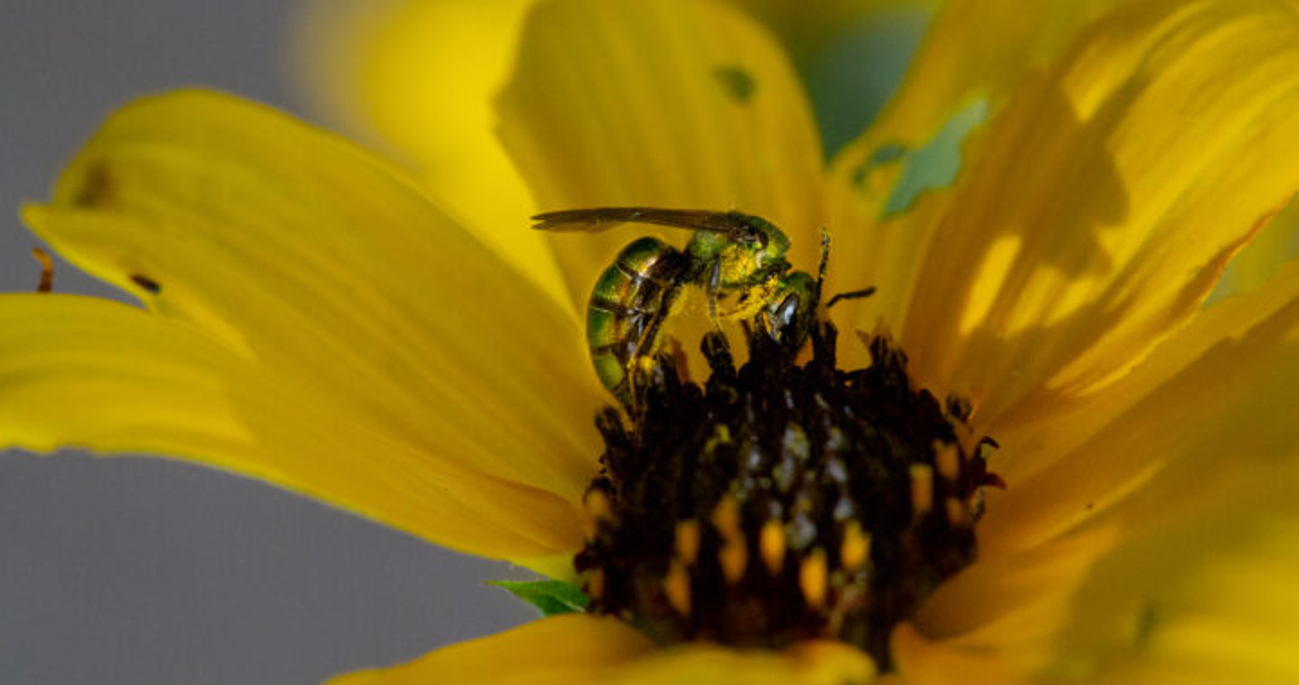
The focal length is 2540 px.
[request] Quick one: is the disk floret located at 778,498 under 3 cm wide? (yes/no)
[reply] yes
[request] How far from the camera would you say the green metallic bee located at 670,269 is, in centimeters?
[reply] 8.6 cm
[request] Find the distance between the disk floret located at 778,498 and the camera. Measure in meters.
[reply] 0.078 m
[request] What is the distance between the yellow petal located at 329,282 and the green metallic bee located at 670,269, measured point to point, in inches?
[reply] 0.5 in
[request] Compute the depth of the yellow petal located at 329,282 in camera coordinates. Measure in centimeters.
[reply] 8.5 cm
